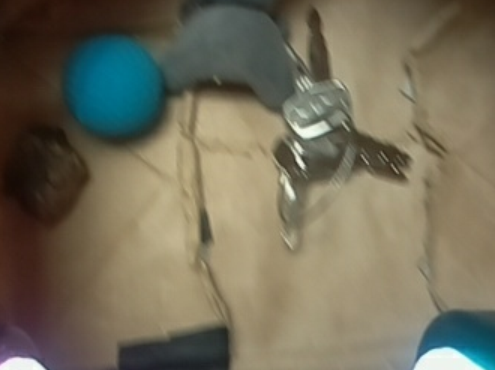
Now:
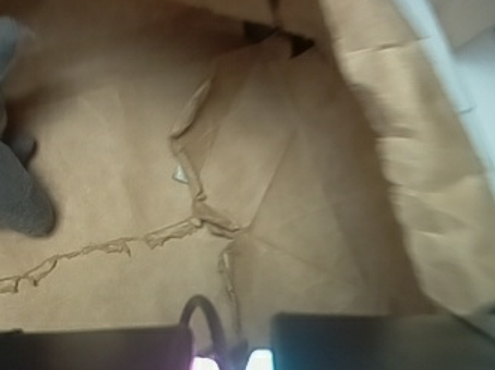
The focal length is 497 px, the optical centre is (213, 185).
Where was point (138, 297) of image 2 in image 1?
[348, 186]
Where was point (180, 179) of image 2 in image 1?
[407, 94]
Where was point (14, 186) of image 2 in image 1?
[277, 60]
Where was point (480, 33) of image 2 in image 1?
out of view
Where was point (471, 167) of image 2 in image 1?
out of view
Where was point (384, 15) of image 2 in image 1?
out of view
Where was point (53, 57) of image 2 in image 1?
out of view
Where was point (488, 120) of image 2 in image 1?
out of view
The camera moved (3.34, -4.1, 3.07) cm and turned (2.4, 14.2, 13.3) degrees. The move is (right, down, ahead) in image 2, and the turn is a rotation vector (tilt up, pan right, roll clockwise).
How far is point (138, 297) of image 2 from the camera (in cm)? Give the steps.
Match in image 1: (348, 186)
Lens distortion: small
Without the rotation = (348, 186) rotated by (-2.4, -14.2, -13.3) degrees = (222, 190)
Disparity in y = 190 − 297 = -107 px
Pixels from centre = 190 − 185 = 5 px
Depth = (focal length × move down − pixels from centre × move ahead) / disparity = (497 × (-4.1) − 5 × 3.07) / (-107) = (-2037.7 − 15.35) / (-107) = -2053.05 / (-107) = 19.2 cm
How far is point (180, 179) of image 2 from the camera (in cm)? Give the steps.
Match in image 1: (407, 94)
Lens distortion: small
Without the rotation = (407, 94) rotated by (-2.4, -14.2, -13.3) degrees = (254, 94)
Disparity in y = 94 − 179 = -85 px
Pixels from centre = 94 − 185 = -91 px
Depth = (focal length × move down − pixels from centre × move ahead) / disparity = (497 × (-4.1) − (-91) × 3.07) / (-85) = (-2037.7 − (-279.37)) / (-85) = -1758.33 / (-85) = 20.7 cm
